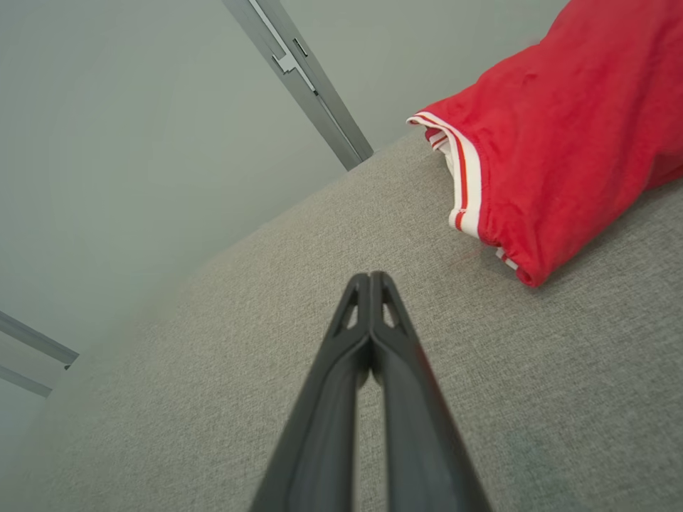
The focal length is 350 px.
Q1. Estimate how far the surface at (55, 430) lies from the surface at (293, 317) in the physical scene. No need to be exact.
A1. 0.37 metres

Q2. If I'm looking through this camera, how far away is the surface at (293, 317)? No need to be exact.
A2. 0.27 metres

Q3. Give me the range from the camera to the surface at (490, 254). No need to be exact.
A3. 0.20 metres

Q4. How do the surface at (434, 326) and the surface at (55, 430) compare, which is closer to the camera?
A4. The surface at (434, 326)

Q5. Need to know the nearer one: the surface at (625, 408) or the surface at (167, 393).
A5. The surface at (625, 408)

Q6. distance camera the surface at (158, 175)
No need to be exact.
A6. 0.64 metres

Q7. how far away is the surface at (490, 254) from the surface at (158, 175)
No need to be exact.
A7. 0.62 metres

